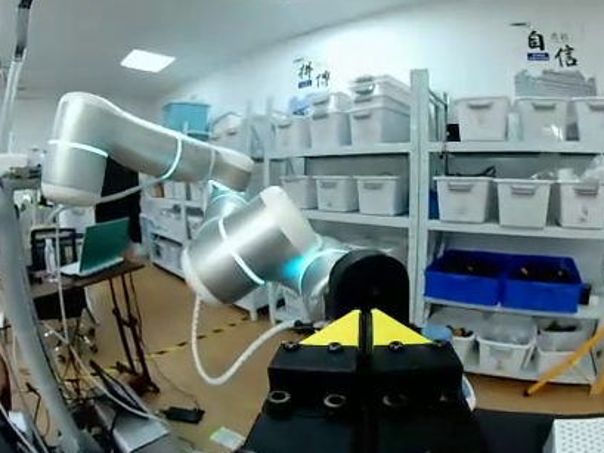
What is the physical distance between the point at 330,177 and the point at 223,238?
5.452ft

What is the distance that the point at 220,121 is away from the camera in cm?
276.8

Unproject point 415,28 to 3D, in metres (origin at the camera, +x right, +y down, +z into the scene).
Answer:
(0.811, -1.526, 1.929)

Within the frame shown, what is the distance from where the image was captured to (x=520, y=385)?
1304 millimetres

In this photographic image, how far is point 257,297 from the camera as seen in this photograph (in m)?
2.679

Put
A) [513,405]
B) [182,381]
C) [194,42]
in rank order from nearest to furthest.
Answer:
[513,405], [182,381], [194,42]

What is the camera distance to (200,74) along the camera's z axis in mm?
3838

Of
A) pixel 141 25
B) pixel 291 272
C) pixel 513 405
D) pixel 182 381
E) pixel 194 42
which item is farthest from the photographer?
pixel 194 42

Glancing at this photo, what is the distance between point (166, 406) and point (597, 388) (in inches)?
92.52

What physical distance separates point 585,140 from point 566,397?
4.616 ft

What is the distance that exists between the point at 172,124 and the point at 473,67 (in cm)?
300.2

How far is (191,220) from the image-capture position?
3162 mm

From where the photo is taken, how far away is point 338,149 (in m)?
1.875

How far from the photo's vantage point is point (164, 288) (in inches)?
130.58

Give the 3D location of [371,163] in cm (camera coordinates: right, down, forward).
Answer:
(51.2, -47.4, 225.1)

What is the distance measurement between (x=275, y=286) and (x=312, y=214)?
0.802m

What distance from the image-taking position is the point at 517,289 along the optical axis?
120.4 centimetres

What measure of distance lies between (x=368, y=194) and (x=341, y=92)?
27.41 inches

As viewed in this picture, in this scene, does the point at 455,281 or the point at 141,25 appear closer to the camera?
the point at 455,281

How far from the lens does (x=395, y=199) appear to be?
1733mm

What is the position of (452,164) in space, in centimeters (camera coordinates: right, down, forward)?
(98.1, -40.5, 184.7)

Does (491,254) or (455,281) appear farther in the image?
(491,254)

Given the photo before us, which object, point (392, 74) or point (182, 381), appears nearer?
point (182, 381)
